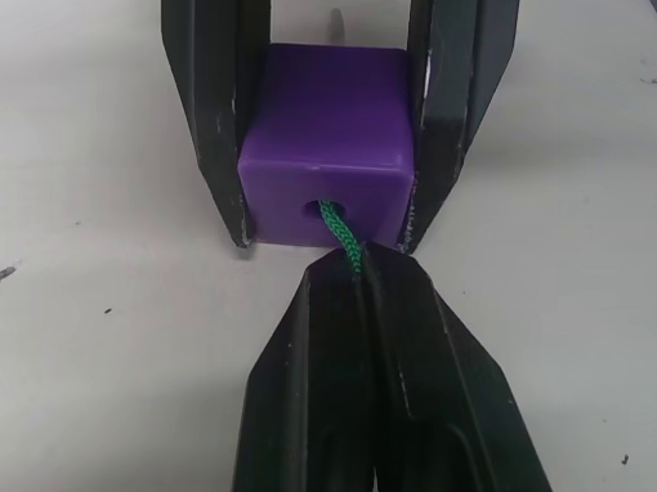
Q1. depth from camera for the purple block
A1. 8.8 cm

Q2. Do you know how wide the purple block is?
A2. 2.9 cm

